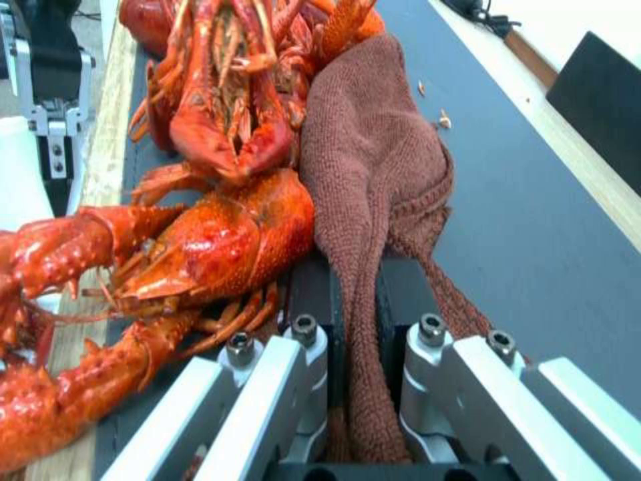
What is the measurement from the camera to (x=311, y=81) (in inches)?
6.09

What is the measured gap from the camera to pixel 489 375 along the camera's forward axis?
6.7 centimetres

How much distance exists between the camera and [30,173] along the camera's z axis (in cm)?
29.1

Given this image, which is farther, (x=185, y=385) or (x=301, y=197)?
(x=301, y=197)

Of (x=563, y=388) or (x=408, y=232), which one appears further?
(x=408, y=232)

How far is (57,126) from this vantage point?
28.0cm

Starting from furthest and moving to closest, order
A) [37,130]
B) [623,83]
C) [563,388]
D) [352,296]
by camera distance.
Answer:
[623,83] → [37,130] → [352,296] → [563,388]

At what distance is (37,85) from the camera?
0.257 metres

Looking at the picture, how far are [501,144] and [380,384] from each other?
0.877 ft

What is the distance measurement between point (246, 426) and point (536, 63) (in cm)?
70.1

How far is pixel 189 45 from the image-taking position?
0.408ft

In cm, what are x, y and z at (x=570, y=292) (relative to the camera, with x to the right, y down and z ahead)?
(15.7, 2.3, 20.6)

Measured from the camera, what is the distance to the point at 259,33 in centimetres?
12.0

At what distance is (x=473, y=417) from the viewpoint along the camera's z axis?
6.9 cm

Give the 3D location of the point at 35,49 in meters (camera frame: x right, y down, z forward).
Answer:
(-0.214, -0.109, 0.244)

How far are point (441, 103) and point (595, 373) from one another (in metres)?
0.190

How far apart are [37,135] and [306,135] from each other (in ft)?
0.918

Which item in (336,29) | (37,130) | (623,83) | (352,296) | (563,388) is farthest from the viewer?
(623,83)

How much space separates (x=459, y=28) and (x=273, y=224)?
20.03 inches

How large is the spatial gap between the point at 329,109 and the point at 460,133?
6.98 inches

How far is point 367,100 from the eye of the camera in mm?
147

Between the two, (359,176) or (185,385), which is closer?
(185,385)

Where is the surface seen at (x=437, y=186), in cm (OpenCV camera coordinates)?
(5.2, -1.9, 14.7)
